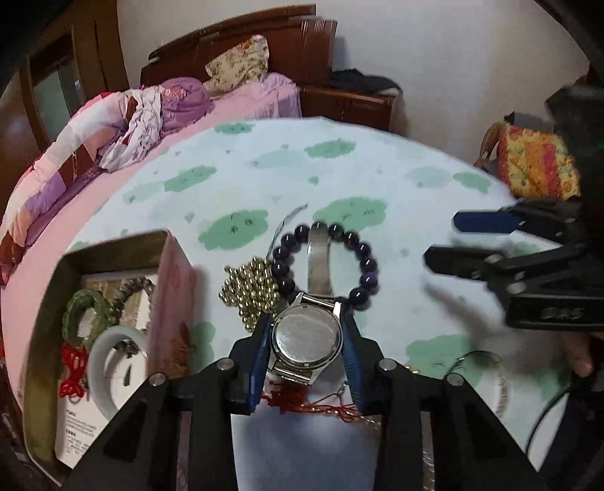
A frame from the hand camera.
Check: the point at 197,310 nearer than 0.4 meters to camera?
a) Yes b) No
a) Yes
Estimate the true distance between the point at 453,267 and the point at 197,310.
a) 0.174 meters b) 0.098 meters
a) 0.174 meters
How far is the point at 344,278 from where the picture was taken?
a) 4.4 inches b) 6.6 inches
b) 6.6 inches
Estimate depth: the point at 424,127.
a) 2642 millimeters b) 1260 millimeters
b) 1260 millimeters
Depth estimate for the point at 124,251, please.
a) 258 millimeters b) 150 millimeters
b) 150 millimeters
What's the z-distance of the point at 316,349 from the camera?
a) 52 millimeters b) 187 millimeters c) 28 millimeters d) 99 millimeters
d) 99 millimeters
